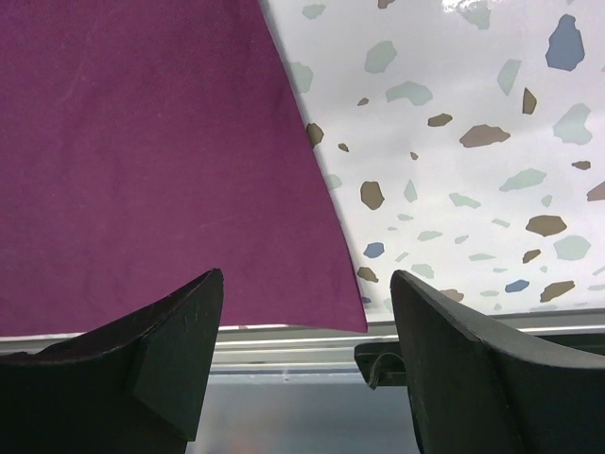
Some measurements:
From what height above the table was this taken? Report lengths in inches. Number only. 6.2
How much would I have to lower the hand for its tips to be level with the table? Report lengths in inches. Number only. 2.7
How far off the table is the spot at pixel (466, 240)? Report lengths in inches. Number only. 0.0
